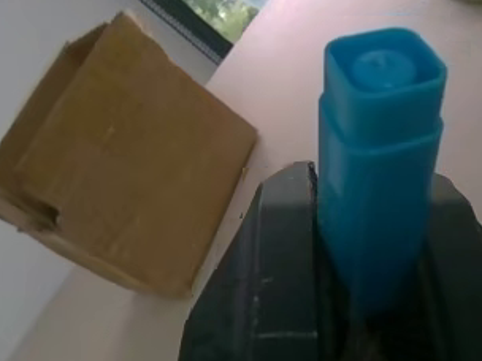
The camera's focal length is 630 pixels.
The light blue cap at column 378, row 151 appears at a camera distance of 5.9 cm.
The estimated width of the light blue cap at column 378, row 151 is 1.1 cm.
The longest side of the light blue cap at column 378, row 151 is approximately 3.2 cm.
